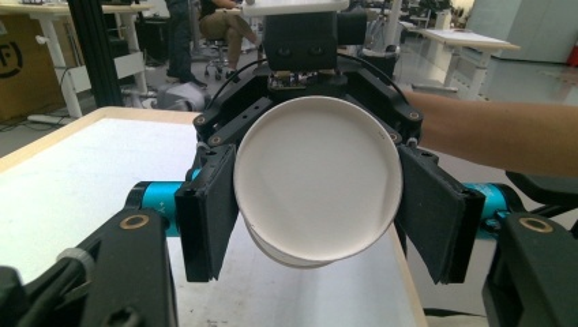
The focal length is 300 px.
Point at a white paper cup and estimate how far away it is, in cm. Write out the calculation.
Position in the image: (318, 177)
Edge pixels: (238, 205), (398, 152)
Apparent size = sqrt((398 - 238)^2 + (205 - 152)^2) = 169 px
Real size: about 5.1 cm
Distance = focal length * real size / apparent size = 300 * 5.1 / 169 = 9.1 cm
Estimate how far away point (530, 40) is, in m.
4.026
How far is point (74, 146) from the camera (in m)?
0.472
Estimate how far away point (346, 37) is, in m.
0.180
